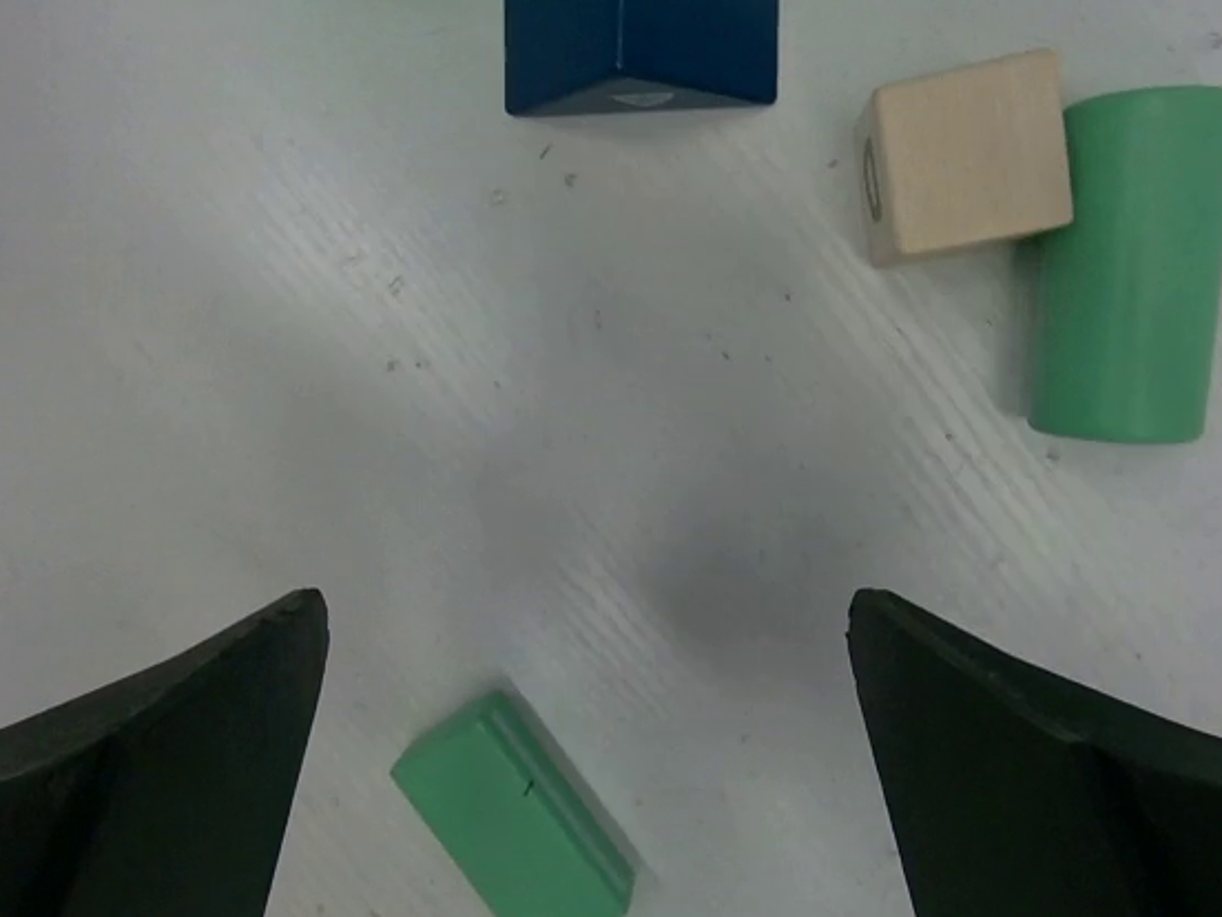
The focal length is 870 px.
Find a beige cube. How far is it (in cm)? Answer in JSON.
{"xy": [964, 153], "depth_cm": 15.4}
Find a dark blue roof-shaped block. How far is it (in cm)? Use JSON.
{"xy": [640, 23], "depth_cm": 16.1}
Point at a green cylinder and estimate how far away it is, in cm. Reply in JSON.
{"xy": [1125, 260], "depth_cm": 15.0}
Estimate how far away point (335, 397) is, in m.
0.209
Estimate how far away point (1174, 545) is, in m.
0.181
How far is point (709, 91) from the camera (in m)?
0.173
